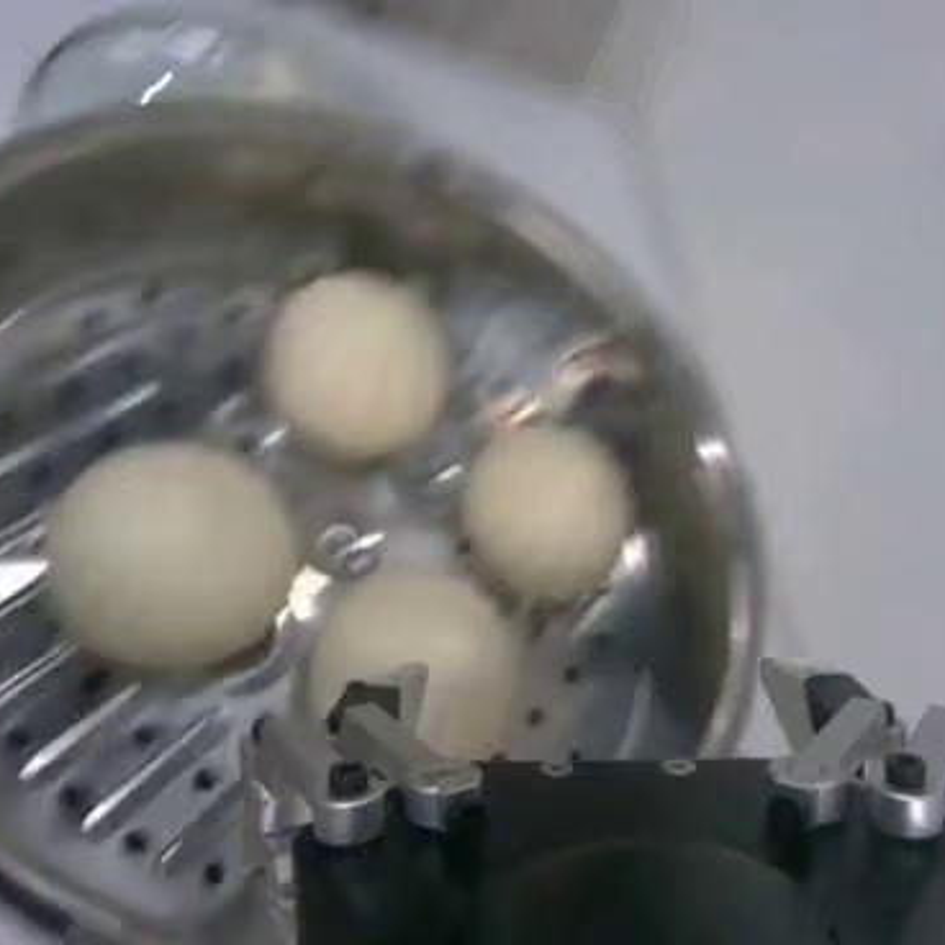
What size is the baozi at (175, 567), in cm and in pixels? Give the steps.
Real span ≈ 7.3 cm
Edge pixels: (153, 442), (193, 667)
Apparent span = √((193 - 153)² + (667 - 442)²) = 229 px
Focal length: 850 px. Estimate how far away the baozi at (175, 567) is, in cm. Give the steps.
Depth = focal length × real span / apparent span = 850 × 7.3 / 229 = 27.1 cm
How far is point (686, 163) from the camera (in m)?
0.796
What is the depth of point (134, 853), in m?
0.248
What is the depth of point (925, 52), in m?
0.582
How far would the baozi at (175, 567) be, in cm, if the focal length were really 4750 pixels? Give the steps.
Depth = focal length × real span / apparent span = 4750 × 7.3 / 229 = 151.4 cm
